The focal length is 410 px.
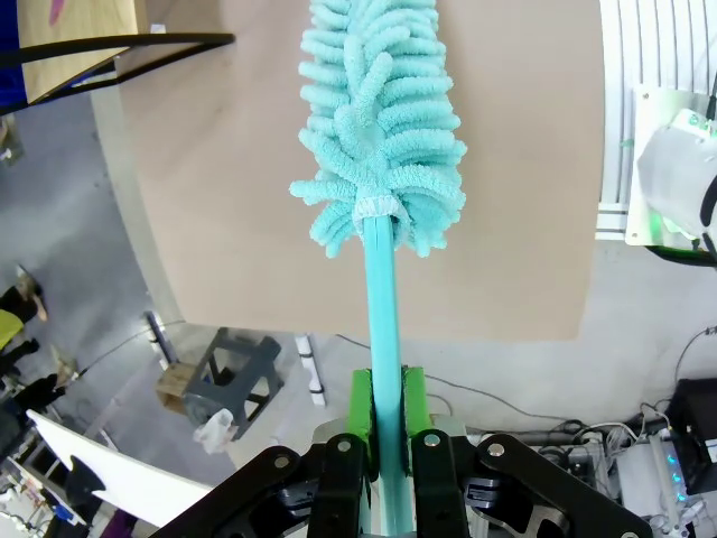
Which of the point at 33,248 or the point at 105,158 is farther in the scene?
the point at 33,248

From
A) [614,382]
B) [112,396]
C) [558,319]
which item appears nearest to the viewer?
[558,319]

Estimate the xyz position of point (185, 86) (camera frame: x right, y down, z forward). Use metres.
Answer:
(-0.219, -0.235, 0.435)

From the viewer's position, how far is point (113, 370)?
8.062 ft

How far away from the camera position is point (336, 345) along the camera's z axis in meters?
1.764

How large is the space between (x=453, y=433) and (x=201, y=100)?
475 mm

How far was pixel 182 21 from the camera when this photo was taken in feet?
1.290

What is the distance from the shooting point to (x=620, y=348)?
1.420 meters

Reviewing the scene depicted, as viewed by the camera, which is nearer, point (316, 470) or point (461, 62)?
point (316, 470)

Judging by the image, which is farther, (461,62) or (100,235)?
(100,235)

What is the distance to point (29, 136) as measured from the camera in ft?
5.348

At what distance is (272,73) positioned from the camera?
0.407 metres

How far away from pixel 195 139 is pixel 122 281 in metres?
1.874

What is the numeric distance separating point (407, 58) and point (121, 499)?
1.981 meters

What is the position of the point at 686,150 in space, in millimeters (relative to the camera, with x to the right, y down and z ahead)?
(400, -155, 371)

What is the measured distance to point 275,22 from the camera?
37.7 cm

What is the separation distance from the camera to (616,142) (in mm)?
476

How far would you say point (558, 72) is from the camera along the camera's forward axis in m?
0.340

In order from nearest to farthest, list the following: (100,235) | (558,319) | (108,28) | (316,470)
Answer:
(316,470)
(108,28)
(558,319)
(100,235)

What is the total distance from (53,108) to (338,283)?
202.3 centimetres

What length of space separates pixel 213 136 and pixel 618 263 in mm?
1377

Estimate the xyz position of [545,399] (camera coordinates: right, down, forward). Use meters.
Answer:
(0.806, 0.543, 1.619)

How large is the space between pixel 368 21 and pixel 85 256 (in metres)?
2.423
